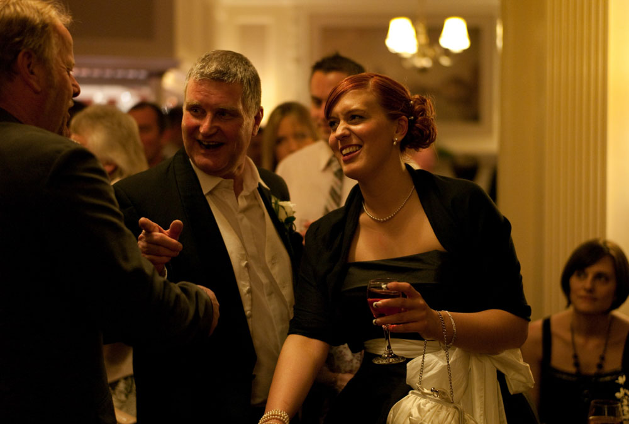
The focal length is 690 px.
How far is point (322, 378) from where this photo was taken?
2443 mm

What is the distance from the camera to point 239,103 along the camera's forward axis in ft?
7.23

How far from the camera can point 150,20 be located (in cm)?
753

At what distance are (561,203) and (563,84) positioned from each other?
75cm

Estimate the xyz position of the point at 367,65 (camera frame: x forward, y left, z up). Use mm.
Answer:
(10945, -833, 2326)

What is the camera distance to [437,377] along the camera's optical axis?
1992 mm

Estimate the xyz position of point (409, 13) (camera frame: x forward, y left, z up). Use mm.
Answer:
(11195, -1536, 3216)

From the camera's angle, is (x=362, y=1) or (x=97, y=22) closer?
(x=97, y=22)

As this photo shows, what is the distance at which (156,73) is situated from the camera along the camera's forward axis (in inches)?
316

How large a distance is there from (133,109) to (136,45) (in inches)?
132

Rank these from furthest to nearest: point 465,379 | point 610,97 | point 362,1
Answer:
point 362,1, point 610,97, point 465,379

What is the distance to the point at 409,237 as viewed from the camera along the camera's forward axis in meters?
2.20

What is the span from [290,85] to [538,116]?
6.80 metres

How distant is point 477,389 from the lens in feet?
6.67

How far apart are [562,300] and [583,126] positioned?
3.60 feet

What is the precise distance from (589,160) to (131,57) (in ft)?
16.7

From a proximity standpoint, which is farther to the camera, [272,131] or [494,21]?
[494,21]

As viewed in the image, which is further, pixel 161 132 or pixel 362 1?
pixel 362 1

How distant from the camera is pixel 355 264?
2225 millimetres

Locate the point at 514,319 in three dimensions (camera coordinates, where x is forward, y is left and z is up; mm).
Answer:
(2096, -609, -325)

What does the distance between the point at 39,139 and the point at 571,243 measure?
367 cm

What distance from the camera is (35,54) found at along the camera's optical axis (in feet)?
5.04

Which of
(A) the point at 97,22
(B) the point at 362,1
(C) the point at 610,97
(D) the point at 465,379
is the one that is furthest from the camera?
(B) the point at 362,1
